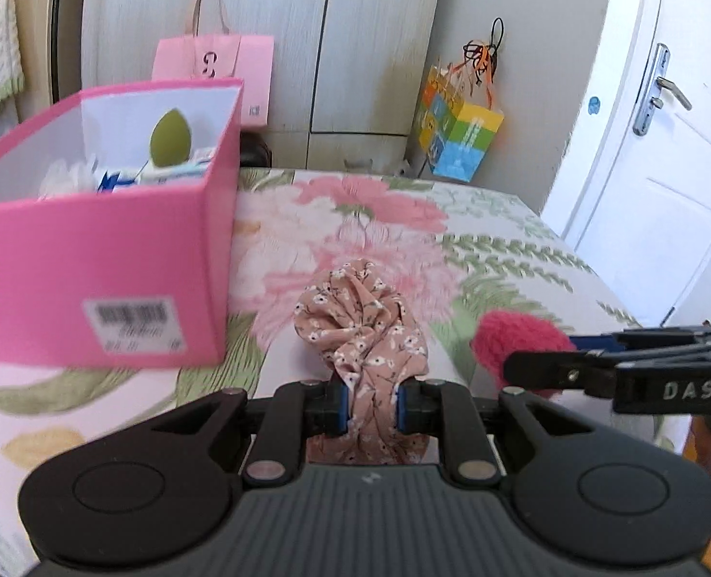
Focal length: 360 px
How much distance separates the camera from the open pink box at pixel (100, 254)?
Roughly 12.1 cm
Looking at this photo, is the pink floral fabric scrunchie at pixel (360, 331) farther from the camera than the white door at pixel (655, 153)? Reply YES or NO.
NO
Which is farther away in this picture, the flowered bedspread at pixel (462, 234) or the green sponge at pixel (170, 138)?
The flowered bedspread
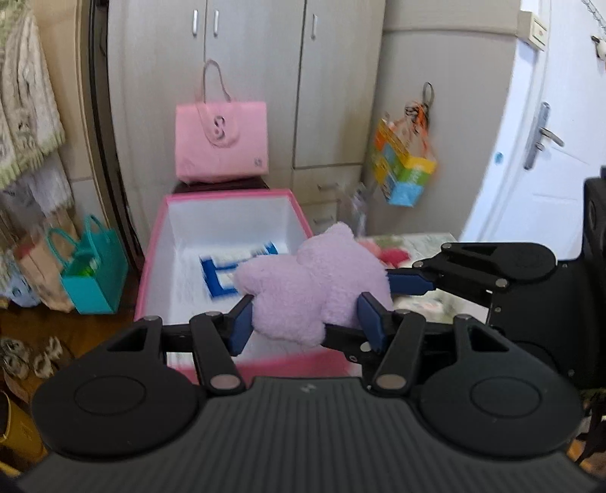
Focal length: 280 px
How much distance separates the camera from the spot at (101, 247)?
Roughly 83.8 cm
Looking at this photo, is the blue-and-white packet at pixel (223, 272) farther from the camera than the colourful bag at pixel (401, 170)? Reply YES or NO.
NO
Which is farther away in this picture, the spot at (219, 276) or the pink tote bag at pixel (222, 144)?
The pink tote bag at pixel (222, 144)
